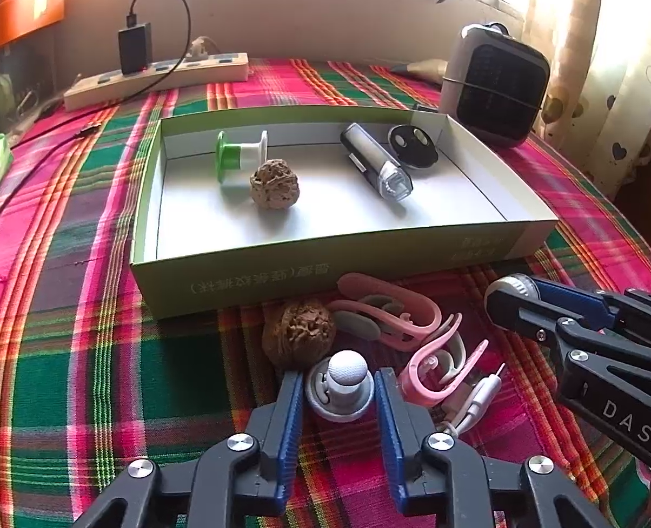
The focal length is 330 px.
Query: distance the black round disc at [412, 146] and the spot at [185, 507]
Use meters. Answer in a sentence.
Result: A straight line from the black round disc at [412, 146] to the spot at [185, 507] would be 0.262 m long.
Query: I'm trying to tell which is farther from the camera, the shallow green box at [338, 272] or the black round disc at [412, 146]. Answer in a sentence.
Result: Checking the shallow green box at [338, 272] against the black round disc at [412, 146], the farther from the camera turns out to be the black round disc.
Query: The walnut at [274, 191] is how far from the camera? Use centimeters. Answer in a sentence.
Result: The camera is separated from the walnut at [274, 191] by 17.2 cm.
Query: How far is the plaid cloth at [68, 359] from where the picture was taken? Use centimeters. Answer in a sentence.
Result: The range from the camera to the plaid cloth at [68, 359] is 11.4 cm.
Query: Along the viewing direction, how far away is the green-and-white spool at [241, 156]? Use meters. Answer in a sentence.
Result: The z-distance from the camera to the green-and-white spool at [241, 156] is 0.191 m.
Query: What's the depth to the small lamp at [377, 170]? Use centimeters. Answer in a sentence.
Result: The z-distance from the camera to the small lamp at [377, 170] is 20.3 cm.
